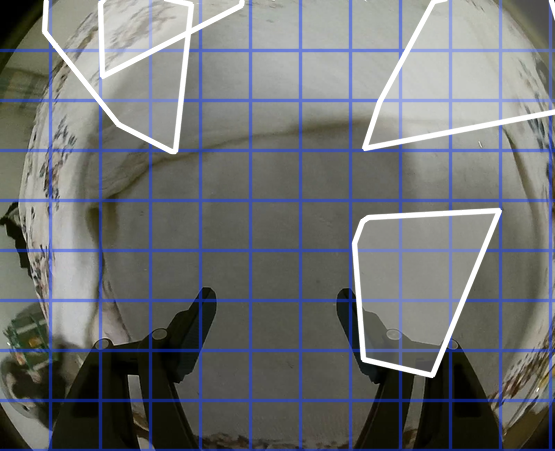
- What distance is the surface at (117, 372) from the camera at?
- 5 cm
